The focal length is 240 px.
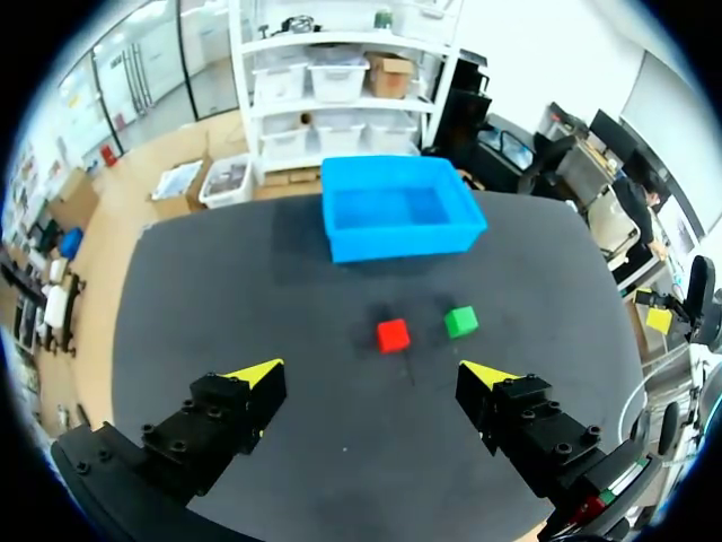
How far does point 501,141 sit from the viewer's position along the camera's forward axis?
1266 mm

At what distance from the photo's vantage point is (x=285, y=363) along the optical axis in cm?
26.0

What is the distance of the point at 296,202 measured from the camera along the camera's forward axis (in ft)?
1.273

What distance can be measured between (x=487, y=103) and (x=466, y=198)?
4.867 ft

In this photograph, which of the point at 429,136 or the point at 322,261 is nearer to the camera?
the point at 322,261

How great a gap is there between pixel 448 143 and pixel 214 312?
1.706 metres

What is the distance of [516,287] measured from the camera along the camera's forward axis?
356 mm

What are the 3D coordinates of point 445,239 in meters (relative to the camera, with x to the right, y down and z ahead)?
(0.106, -0.052, 0.330)

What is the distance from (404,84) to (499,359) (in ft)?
4.499

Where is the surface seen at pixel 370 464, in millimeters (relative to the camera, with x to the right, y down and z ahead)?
(-1, 218, 213)

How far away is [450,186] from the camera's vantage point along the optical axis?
38.2 cm

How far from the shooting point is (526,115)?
4.860 ft

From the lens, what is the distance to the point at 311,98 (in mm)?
993

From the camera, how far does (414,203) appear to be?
41.3 centimetres

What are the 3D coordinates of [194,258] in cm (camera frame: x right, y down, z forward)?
(-28.4, -2.9, 30.6)

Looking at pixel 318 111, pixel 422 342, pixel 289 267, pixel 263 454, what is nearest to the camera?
pixel 263 454

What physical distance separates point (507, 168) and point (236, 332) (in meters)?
1.187

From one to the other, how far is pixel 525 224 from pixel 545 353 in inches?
11.38

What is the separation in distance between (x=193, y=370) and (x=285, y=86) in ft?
4.384

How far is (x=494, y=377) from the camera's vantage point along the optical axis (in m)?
0.069

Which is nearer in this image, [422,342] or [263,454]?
[263,454]

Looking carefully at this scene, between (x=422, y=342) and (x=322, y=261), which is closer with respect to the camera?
(x=422, y=342)

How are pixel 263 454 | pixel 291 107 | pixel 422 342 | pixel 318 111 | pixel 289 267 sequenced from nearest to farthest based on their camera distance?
pixel 263 454 < pixel 422 342 < pixel 289 267 < pixel 291 107 < pixel 318 111
